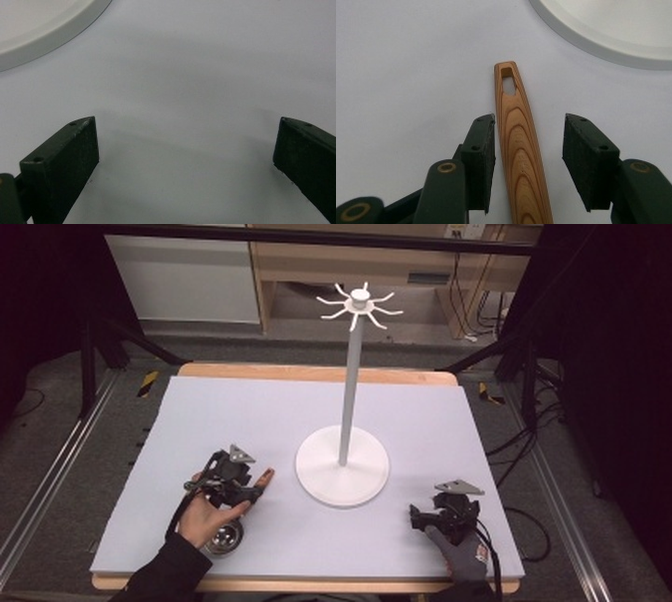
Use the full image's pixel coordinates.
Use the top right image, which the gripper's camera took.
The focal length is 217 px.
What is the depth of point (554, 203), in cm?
13.2
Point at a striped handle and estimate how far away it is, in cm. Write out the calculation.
Pixel: (520, 149)
Edge pixels: (501, 155), (539, 148)
Span in pixels = sqrt((539 - 501)^2 + (155 - 148)^2) = 39 px
Physical span: about 2.5 cm
Depth = focal length * physical span / span in pixels = 217 * 2.5 / 39 = 13.9 cm
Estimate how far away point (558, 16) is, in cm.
16.3
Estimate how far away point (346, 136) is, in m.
0.146
